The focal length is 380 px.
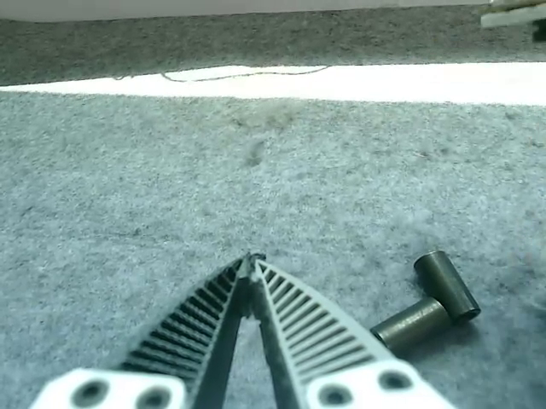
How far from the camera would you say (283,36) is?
385mm

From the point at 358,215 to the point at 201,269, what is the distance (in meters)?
0.101

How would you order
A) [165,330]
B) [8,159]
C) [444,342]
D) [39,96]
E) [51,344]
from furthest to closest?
[39,96] → [8,159] → [51,344] → [444,342] → [165,330]

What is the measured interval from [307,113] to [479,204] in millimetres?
141

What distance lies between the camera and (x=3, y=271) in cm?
24.1

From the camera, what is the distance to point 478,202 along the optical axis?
236 mm

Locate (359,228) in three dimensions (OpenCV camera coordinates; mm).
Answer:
(52, 15, 233)

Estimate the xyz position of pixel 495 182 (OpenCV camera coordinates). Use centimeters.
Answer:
(14.0, -1.3, 24.4)

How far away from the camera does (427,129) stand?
0.281 m

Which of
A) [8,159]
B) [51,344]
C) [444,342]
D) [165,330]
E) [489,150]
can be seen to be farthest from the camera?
[8,159]

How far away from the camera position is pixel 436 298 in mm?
191

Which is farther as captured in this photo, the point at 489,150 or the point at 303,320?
the point at 489,150

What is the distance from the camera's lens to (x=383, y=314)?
7.80 inches

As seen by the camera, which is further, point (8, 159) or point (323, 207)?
point (8, 159)

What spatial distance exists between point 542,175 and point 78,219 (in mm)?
303

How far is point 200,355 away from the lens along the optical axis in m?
0.084

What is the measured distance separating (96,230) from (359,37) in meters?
0.289

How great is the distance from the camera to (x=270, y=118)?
0.307 metres

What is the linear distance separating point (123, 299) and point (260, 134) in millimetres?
152

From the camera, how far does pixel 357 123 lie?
0.293 m

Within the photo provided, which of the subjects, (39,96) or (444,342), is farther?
(39,96)

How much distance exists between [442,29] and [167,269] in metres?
0.328

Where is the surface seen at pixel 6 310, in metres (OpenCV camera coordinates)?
(-0.155, 0.062, 0.224)
